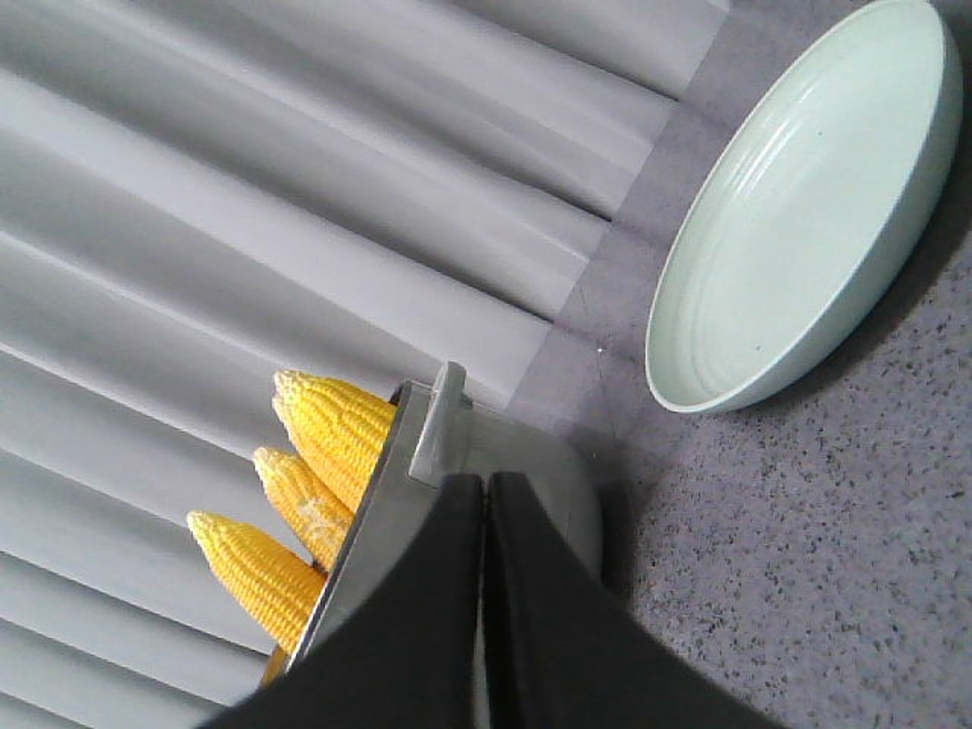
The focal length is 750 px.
> How far apart are the fingertips and the plain yellow cob at (275, 585)? Answer in a sentence.
The fingertips are 40.4 cm from the plain yellow cob at (275, 585).
